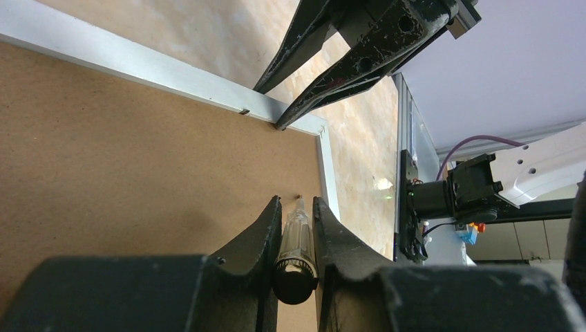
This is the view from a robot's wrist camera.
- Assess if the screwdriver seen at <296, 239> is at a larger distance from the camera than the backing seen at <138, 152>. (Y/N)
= N
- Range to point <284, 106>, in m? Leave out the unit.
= 0.227
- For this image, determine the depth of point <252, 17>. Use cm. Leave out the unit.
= 25.6
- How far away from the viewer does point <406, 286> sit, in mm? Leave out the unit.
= 38
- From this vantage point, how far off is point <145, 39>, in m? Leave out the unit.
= 0.168
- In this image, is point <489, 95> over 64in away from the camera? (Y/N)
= N
